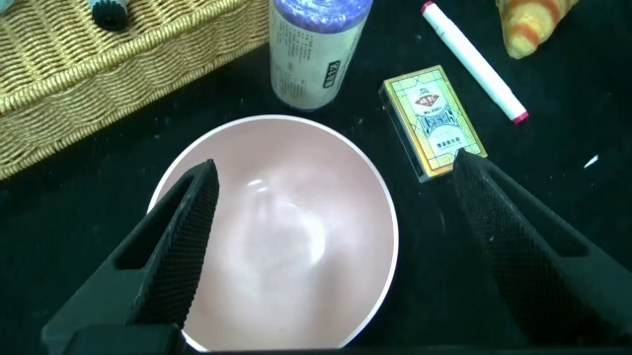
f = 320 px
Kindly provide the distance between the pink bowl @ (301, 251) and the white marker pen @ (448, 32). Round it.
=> 26 cm
